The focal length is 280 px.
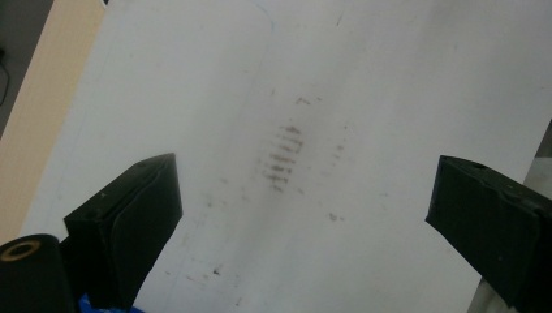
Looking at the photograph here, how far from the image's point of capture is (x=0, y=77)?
114.8 centimetres

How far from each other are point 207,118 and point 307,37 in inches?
5.65

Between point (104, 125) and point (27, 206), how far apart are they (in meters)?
0.16

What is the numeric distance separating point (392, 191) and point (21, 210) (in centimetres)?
46.0

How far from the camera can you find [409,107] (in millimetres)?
298

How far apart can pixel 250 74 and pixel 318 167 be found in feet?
0.42

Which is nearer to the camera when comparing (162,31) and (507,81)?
(507,81)

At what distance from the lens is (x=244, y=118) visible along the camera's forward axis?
0.32 m

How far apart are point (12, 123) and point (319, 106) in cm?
40.3

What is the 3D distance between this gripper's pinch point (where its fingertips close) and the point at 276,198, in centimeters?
20.2

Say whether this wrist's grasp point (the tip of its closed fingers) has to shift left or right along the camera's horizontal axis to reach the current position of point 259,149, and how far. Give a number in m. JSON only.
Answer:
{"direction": "left", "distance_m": 0.028}

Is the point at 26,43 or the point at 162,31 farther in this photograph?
the point at 26,43

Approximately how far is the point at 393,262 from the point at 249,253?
155 millimetres

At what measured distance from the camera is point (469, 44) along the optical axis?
0.962 ft

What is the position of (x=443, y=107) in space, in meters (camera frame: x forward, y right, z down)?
(0.295, 0.175, -0.052)

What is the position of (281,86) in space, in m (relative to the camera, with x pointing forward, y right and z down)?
(0.313, 0.006, -0.077)

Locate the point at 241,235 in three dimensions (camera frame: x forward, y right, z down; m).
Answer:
(0.314, -0.039, 0.087)

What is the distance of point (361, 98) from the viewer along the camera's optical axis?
0.997 ft

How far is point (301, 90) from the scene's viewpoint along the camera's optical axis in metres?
0.31

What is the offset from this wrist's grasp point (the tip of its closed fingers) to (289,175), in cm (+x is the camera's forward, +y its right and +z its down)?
(19.7, 0.5, 1.3)

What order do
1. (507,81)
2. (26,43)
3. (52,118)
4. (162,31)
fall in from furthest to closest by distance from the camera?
(26,43)
(52,118)
(162,31)
(507,81)

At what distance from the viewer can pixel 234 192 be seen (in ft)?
1.04

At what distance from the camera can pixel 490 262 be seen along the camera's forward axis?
7.2 centimetres

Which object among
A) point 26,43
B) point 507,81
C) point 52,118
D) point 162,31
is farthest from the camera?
point 26,43

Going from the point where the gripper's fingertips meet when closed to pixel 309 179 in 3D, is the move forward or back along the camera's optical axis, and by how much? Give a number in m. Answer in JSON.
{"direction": "forward", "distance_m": 0.194}

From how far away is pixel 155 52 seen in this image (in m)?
0.33
